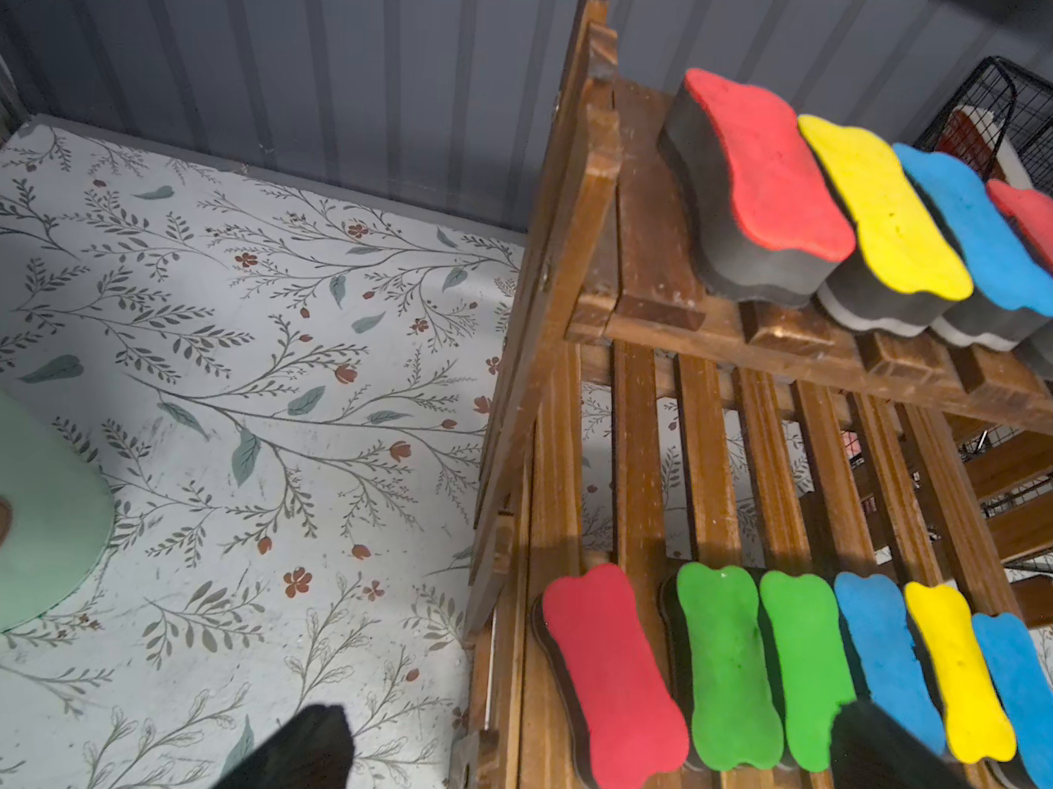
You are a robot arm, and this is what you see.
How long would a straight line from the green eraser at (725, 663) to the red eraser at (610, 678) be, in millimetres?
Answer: My estimate is 48 mm.
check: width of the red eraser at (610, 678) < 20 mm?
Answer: No.
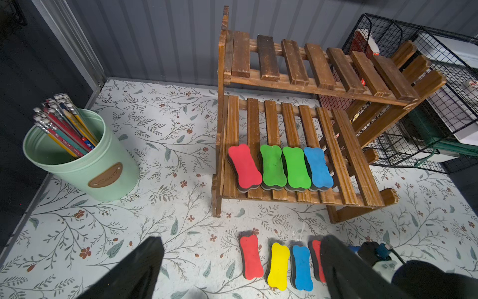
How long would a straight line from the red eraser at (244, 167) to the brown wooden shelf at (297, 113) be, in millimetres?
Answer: My estimate is 194 mm.
